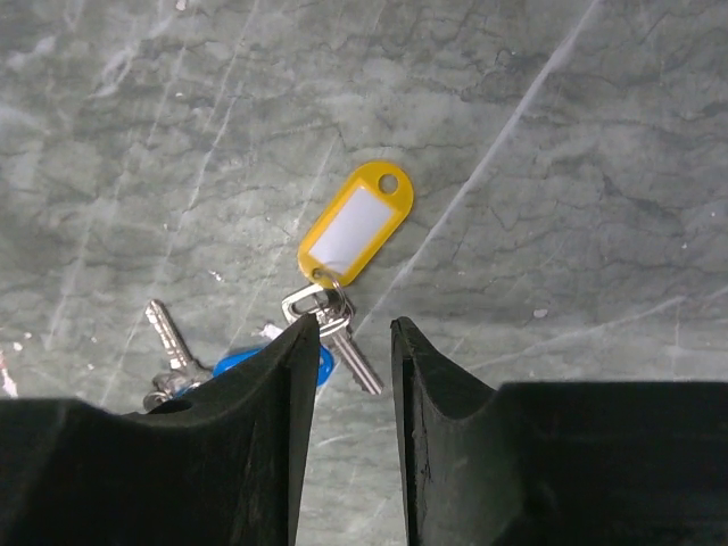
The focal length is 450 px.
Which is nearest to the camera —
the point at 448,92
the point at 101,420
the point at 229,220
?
the point at 101,420

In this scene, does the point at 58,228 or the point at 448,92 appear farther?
the point at 58,228

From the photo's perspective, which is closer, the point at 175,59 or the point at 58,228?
the point at 175,59

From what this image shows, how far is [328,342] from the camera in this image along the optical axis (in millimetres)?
170

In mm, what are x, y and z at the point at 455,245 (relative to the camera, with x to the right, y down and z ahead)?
(28, -8, 150)

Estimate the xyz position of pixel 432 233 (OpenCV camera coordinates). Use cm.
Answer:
(2.0, -1.2, 14.9)

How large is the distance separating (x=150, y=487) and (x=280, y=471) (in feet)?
0.171

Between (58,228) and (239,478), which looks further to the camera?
(58,228)

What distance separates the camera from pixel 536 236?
14.6 centimetres

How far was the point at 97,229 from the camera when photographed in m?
0.158

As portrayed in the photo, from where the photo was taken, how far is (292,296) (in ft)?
0.536

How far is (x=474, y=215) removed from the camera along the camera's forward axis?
145 mm

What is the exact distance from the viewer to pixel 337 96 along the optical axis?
13.3cm

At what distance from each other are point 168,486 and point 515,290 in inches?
5.14

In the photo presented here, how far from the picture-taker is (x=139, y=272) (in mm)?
164

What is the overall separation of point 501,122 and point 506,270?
4.9 cm

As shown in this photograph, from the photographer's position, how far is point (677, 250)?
0.475ft

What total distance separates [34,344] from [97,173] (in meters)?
0.086

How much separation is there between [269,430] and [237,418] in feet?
0.059

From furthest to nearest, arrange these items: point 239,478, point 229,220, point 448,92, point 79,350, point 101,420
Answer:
point 79,350, point 229,220, point 448,92, point 239,478, point 101,420

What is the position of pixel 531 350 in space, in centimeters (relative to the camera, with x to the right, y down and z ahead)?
(5.9, 3.0, 16.5)

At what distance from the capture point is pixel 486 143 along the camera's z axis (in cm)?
13.6

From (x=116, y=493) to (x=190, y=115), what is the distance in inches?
4.94
